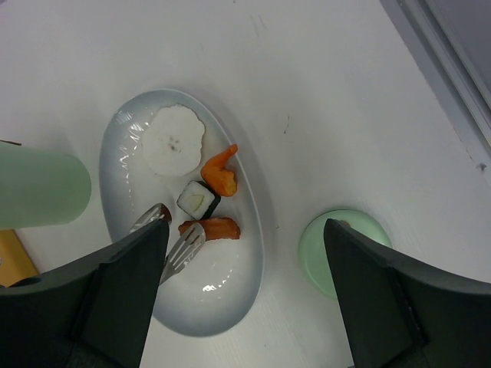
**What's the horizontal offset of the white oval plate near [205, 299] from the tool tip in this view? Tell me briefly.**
Close to 5.4 centimeters left.

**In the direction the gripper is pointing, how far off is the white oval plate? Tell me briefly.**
The white oval plate is 5.7 centimeters ahead.

